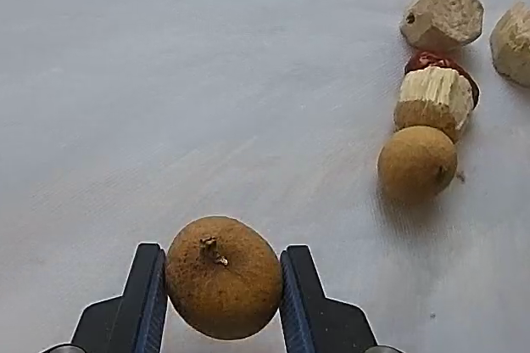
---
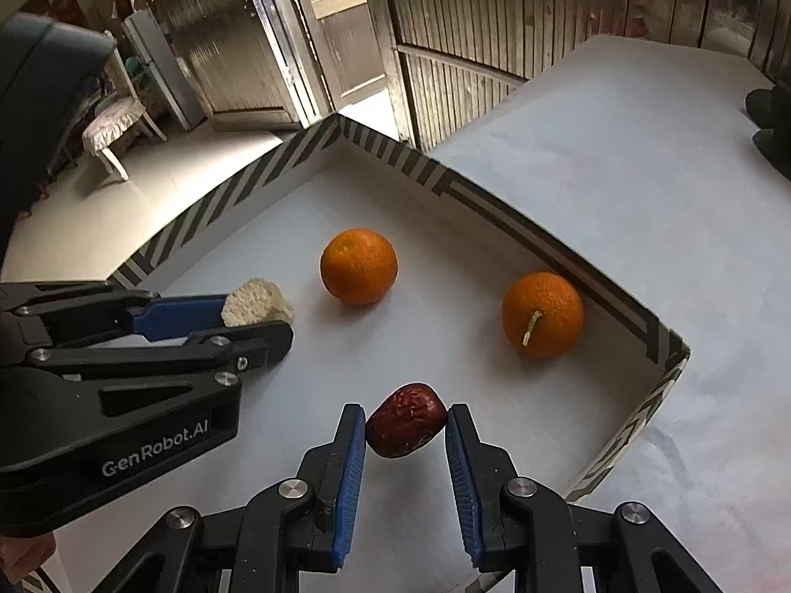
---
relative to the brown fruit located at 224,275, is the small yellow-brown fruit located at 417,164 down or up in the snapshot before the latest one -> up
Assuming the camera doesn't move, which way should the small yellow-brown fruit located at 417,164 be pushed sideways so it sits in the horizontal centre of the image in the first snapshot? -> left
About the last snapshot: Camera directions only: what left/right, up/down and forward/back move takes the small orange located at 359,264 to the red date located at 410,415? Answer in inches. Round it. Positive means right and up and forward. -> (+1, -2, -2)
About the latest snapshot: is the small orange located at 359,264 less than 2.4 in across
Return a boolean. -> true
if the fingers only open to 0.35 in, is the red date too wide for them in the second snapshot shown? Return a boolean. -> true
